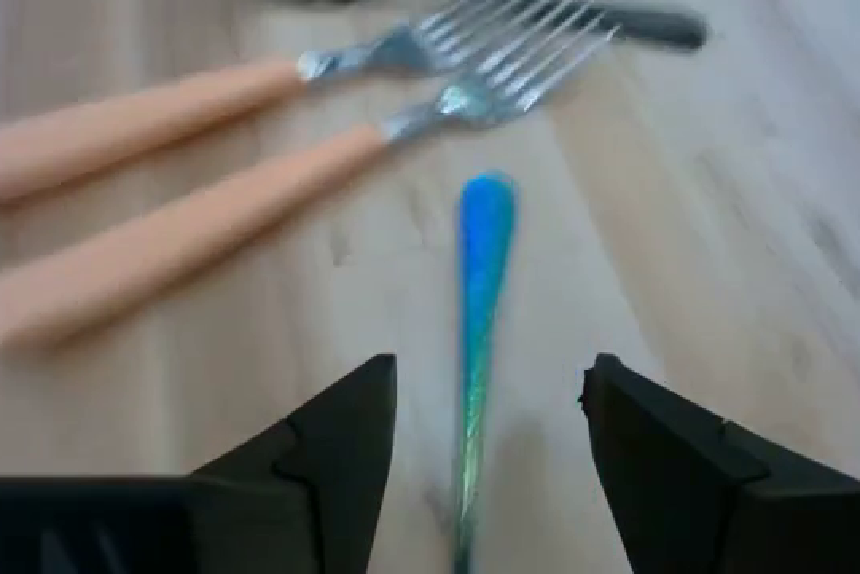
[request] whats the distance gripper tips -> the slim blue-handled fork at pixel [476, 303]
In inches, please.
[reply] Approximately 2 in.
